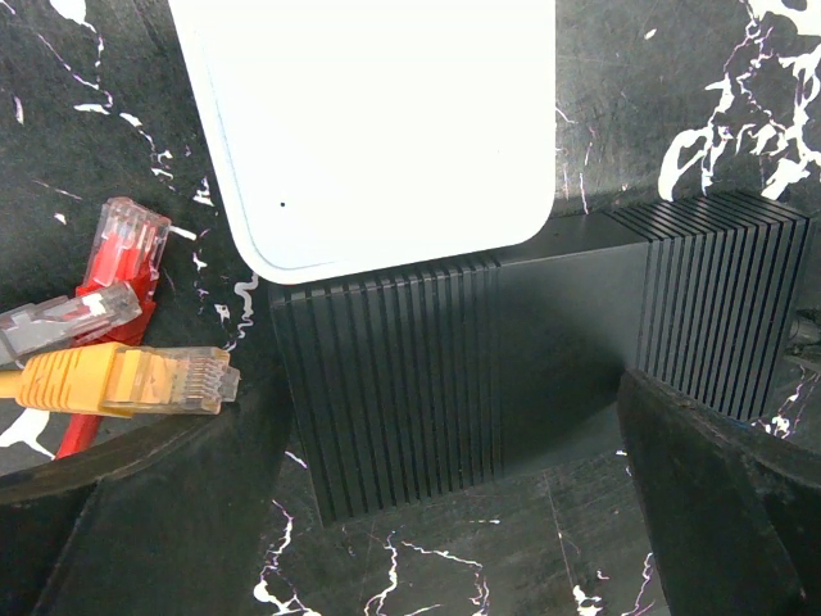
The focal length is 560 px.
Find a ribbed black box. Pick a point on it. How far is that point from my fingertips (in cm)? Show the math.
Where the fingertips would meet: pixel (453, 379), depth ~ 14.9 cm
Ribbed black box: pixel (458, 356), depth ~ 13.3 cm
Forward = object depth - fingertip depth = 13.3 - 14.9 = -1.6 cm
Right of the fingertips ~ 0.2 cm
Down from the fingertips ~ -0.7 cm
Straight-line distance = sqrt(forward**2 + right**2 + down**2) = sqrt((-1.6)**2 + 0.2**2 + (-0.7)**2) = 1.8 cm
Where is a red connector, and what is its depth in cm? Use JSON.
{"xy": [134, 230], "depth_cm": 11.4}
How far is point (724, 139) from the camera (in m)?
0.158
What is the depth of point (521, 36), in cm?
10.9
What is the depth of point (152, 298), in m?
0.132
